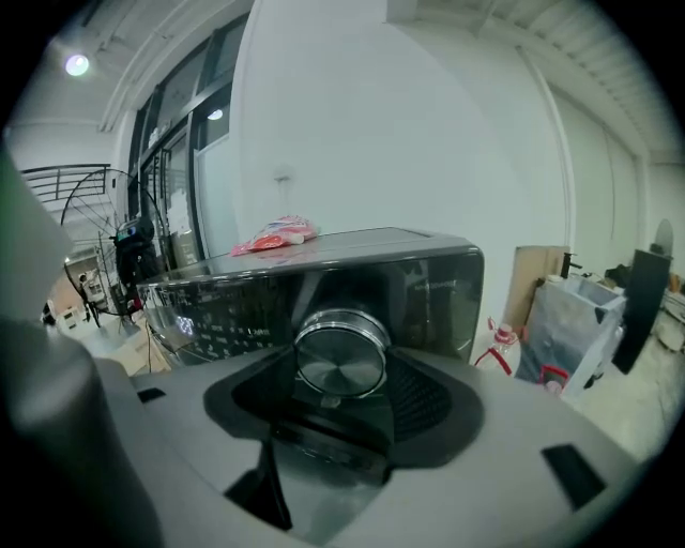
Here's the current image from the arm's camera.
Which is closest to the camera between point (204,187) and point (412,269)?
point (412,269)
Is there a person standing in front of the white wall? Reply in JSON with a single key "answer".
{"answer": "no"}
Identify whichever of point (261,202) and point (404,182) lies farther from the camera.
point (261,202)
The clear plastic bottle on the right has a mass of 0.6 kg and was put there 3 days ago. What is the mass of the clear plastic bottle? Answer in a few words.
0.6 kg
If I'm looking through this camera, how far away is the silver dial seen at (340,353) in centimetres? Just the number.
8.5
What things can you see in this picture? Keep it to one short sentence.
I can see a dark appliance with a round metallic knob, a red and white packet, a clear plastic bottle, a grey bin, windows and a white wall.
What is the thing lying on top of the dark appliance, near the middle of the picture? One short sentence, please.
It is a crumpled red and white plastic packet.
